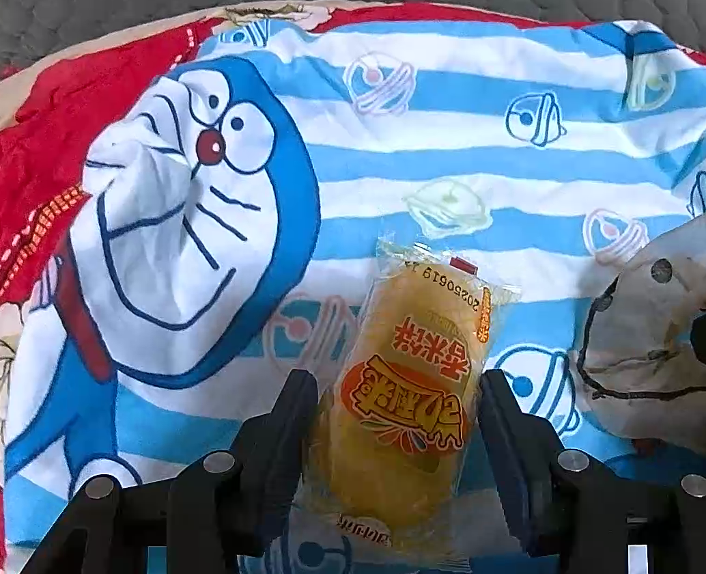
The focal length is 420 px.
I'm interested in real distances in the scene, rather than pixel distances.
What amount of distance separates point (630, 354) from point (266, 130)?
18.5cm

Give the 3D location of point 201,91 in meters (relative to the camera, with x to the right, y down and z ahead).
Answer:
(-0.076, -0.093, 0.181)

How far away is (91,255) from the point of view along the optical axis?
0.121 m

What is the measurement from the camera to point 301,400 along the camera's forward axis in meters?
0.102

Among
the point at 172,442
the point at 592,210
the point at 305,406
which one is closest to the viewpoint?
the point at 305,406

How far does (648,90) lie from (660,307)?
0.458ft

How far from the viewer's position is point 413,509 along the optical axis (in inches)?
3.61

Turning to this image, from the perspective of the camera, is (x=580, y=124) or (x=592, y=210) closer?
(x=592, y=210)

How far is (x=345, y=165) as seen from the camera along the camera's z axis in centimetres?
20.0

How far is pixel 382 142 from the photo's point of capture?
0.203m

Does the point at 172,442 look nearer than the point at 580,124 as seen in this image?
Yes

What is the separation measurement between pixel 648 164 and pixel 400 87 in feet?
0.473

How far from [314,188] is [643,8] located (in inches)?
18.68

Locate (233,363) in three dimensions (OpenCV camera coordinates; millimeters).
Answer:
(-44, 28, 150)

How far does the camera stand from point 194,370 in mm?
149

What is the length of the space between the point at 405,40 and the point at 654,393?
0.192 metres

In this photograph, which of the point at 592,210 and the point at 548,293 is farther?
the point at 592,210

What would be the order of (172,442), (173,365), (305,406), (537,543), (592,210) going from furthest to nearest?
(592,210)
(173,365)
(172,442)
(305,406)
(537,543)

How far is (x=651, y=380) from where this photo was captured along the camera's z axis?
108 millimetres

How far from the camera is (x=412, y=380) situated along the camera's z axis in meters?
0.103

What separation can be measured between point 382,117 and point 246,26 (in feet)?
0.333

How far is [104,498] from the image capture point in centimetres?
6.5

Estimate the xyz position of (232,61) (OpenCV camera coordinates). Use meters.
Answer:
(-0.064, -0.112, 0.185)
